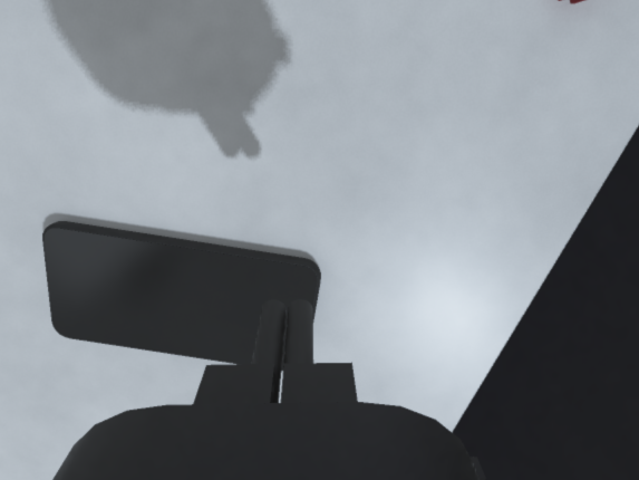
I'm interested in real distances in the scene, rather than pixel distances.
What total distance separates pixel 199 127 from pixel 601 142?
0.660 ft

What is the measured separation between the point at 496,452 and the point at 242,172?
729 mm

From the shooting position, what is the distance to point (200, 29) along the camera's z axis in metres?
0.19

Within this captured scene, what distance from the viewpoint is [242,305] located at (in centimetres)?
23.7

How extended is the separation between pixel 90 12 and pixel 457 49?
173mm

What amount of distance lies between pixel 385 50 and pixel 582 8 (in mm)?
87

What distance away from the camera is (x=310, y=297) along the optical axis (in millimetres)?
233

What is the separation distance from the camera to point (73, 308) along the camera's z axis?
24.1 cm

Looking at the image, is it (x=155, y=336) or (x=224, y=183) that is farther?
(x=155, y=336)

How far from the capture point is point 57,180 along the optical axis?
8.71 inches

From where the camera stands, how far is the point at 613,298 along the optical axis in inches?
22.81

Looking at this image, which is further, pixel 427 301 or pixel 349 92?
pixel 427 301

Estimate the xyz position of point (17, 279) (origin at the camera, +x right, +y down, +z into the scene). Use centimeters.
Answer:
(-18.4, 2.4, 24.5)

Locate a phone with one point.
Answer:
(166,290)

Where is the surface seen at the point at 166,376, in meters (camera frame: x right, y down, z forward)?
(-0.101, 0.091, 0.268)

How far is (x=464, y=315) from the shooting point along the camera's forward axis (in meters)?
0.24

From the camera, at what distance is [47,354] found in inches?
10.41

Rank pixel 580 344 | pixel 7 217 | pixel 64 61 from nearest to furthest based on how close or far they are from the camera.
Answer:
pixel 64 61 → pixel 7 217 → pixel 580 344
